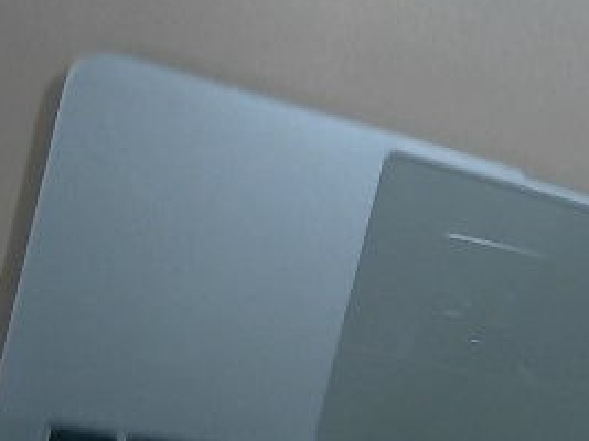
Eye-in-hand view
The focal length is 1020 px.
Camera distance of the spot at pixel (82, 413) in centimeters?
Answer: Around 26.7 cm
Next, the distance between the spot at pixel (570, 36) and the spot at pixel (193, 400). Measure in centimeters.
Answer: Around 15.1 cm
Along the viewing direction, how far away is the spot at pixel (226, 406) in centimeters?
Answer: Around 27.6 cm
